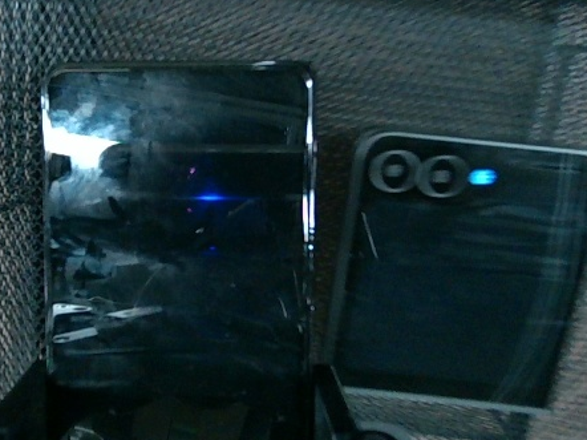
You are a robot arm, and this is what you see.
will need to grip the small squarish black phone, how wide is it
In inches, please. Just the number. 2.7
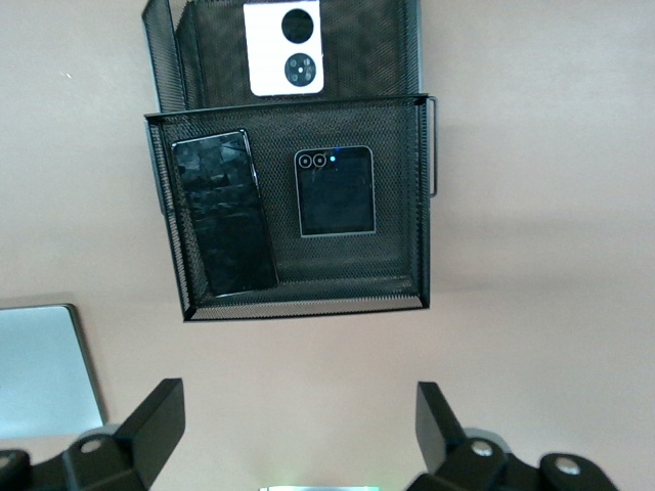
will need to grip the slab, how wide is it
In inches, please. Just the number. 2.8
